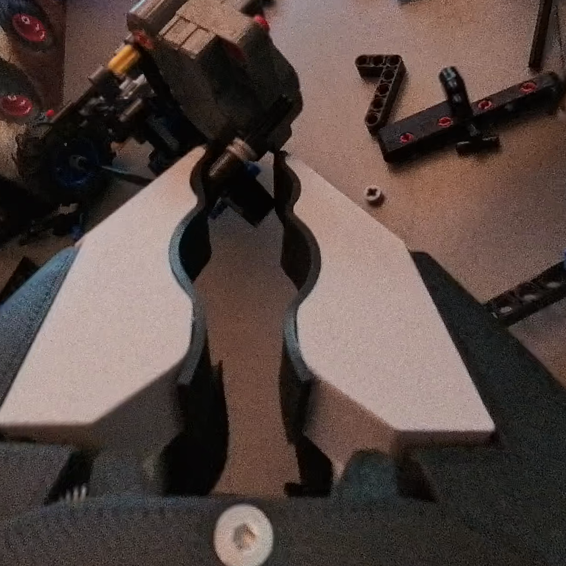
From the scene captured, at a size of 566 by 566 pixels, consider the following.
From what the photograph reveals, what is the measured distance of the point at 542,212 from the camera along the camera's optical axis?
0.588ft

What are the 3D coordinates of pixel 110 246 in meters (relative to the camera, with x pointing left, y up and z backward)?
(0.034, 0.008, -0.093)

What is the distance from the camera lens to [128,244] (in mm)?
93

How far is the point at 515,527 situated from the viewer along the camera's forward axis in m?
0.061

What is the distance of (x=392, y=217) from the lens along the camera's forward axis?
0.202 metres

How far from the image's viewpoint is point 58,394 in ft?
0.226

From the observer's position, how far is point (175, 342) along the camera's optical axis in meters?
0.077

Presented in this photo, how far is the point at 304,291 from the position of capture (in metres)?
0.088

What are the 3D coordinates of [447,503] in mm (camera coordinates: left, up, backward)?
(-18, -24, -62)

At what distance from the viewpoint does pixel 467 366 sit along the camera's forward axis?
7.7 centimetres

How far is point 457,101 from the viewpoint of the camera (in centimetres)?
19.0
